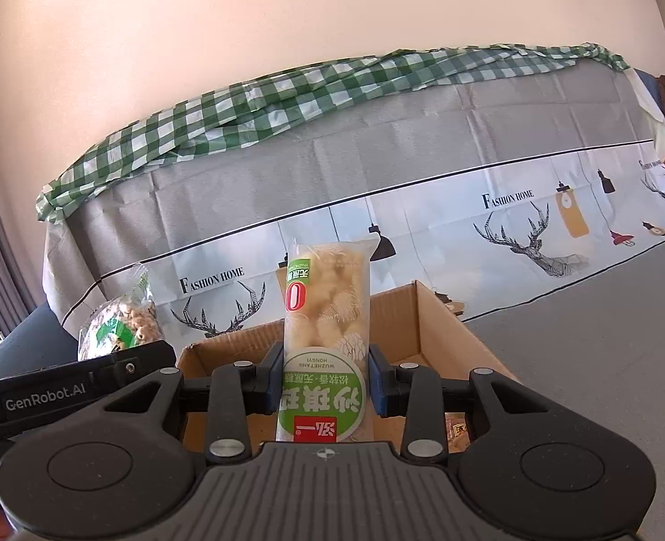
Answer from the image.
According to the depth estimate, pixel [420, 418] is 7 cm from the camera.
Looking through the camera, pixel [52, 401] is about 8 cm away.
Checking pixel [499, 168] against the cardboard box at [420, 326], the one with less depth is the cardboard box at [420, 326].
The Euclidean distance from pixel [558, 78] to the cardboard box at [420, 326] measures 76 cm.
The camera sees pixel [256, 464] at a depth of 5 cm.
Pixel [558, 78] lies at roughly 60 cm from the camera.
